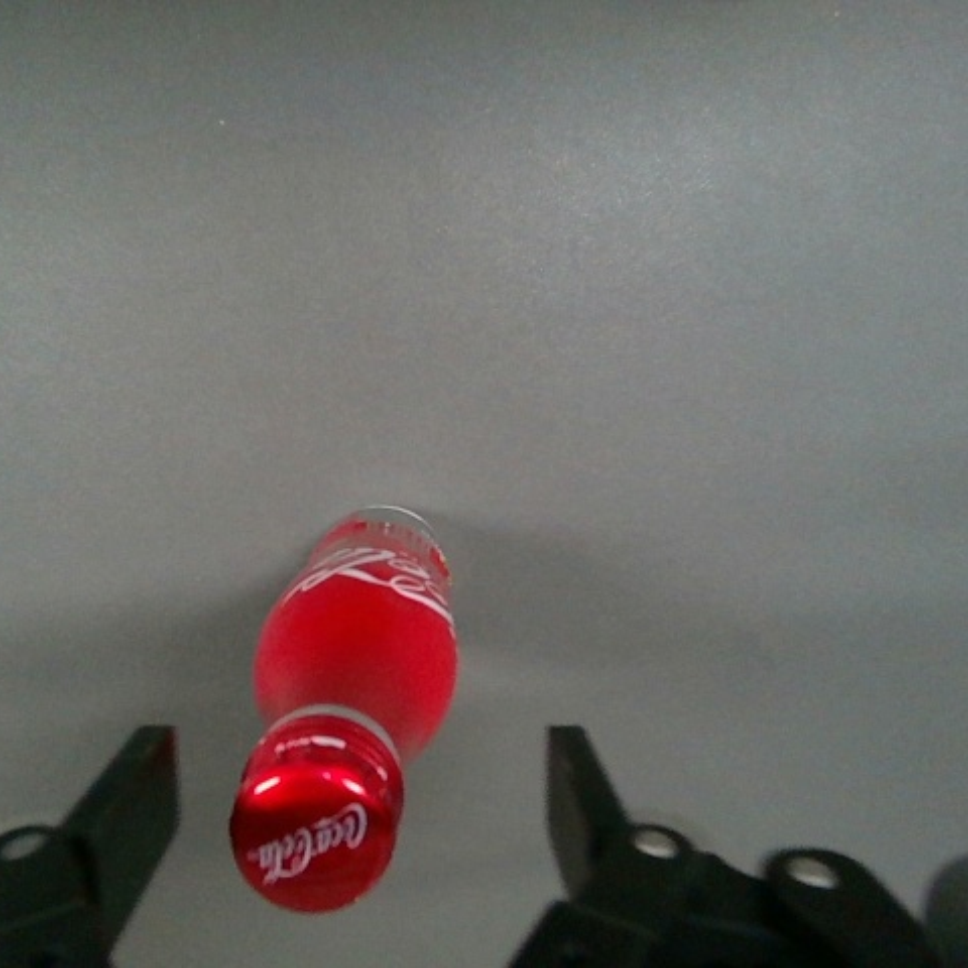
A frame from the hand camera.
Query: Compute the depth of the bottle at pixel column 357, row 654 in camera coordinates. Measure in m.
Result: It's 0.166 metres away.
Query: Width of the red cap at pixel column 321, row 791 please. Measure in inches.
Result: About 1.0 inches across.
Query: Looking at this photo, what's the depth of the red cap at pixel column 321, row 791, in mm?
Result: 121 millimetres.
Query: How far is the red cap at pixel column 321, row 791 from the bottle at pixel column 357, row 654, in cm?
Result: 4.7 centimetres or so.
